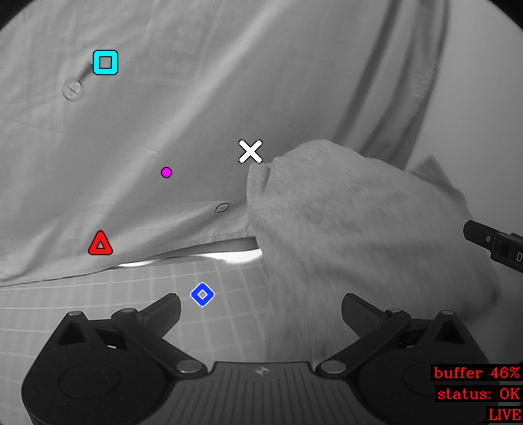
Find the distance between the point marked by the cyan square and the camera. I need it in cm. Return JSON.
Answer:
{"answer_cm": 18.0}
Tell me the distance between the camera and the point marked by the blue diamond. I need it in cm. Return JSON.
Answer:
{"answer_cm": 39.1}
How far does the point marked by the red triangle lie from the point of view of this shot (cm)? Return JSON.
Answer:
{"answer_cm": 35.9}
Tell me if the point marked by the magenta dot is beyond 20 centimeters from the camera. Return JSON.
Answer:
{"answer": true}
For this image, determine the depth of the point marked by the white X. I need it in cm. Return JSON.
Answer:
{"answer_cm": 34.3}
